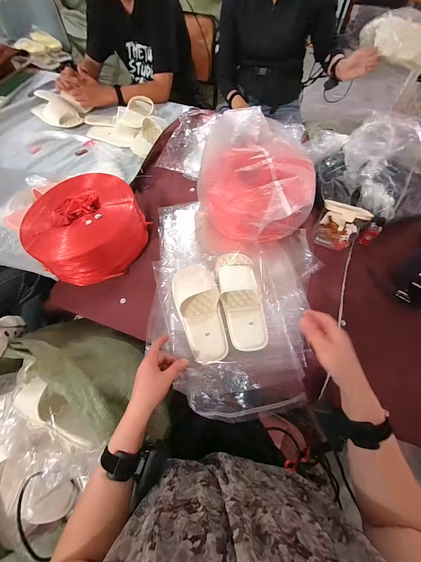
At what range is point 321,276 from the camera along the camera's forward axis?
572mm

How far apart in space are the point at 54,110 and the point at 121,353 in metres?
1.08

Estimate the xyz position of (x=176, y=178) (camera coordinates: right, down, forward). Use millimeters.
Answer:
(-118, -358, 793)

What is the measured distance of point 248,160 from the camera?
53.1 centimetres

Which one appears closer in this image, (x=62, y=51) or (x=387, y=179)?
(x=387, y=179)

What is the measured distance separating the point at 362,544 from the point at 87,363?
485 mm

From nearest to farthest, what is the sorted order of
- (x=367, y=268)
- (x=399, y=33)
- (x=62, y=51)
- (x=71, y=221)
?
(x=71, y=221), (x=367, y=268), (x=399, y=33), (x=62, y=51)

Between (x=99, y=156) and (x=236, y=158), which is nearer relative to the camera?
(x=236, y=158)

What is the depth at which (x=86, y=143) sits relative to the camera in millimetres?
895

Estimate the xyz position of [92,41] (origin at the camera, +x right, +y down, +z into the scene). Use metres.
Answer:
(-0.595, -1.204, 1.141)

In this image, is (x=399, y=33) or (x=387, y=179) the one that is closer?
(x=387, y=179)

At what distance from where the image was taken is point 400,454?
1.103 ft

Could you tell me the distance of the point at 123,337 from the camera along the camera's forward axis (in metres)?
0.57

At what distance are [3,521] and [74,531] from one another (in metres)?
0.27

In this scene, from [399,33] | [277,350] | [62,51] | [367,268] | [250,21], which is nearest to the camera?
[277,350]

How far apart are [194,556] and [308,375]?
338 mm

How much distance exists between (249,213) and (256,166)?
10.8 cm

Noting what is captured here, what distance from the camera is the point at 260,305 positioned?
1.736ft

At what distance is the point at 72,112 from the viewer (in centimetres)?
96.5

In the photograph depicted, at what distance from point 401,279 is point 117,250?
69.8 cm

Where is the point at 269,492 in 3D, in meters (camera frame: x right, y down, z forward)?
(0.078, 0.280, 0.300)

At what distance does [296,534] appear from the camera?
24.4 centimetres

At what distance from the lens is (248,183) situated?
53.1 centimetres
